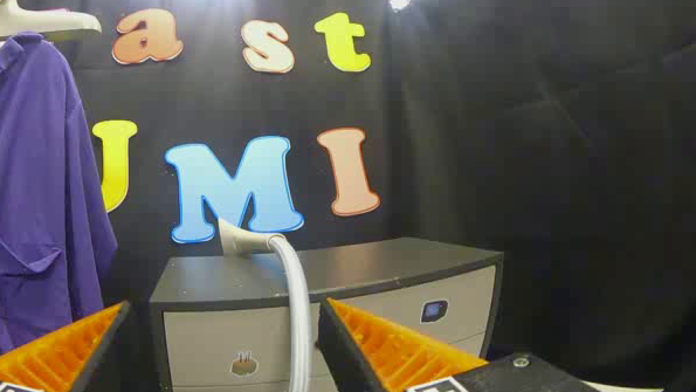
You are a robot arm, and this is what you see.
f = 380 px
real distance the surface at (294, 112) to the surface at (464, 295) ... 80 cm.
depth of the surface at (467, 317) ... 54 cm.
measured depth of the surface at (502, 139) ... 97 cm.
